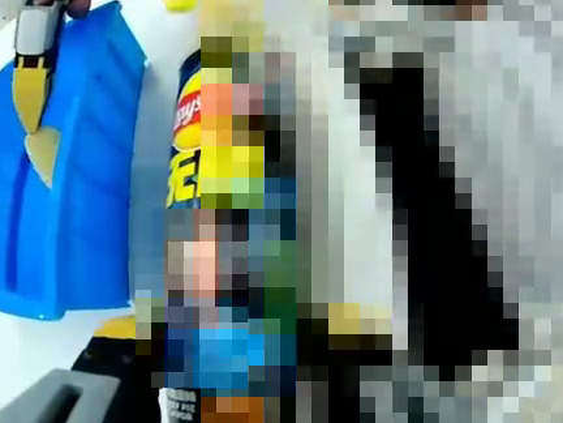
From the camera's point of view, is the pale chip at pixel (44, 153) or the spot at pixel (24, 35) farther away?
The pale chip at pixel (44, 153).
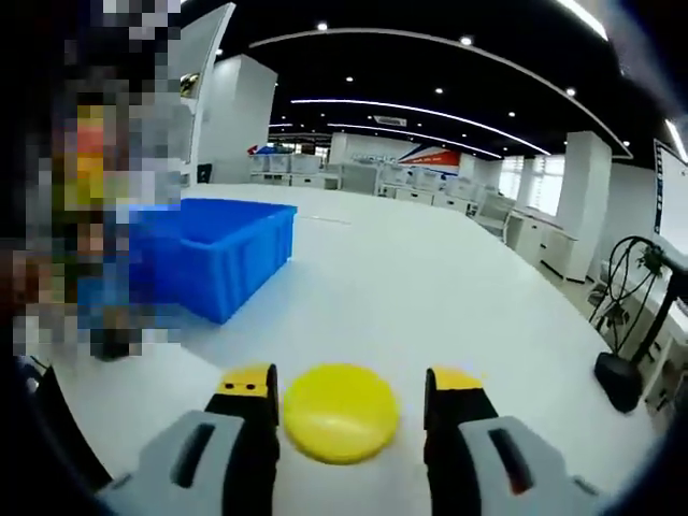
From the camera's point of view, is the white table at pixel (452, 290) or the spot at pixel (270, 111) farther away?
The spot at pixel (270, 111).
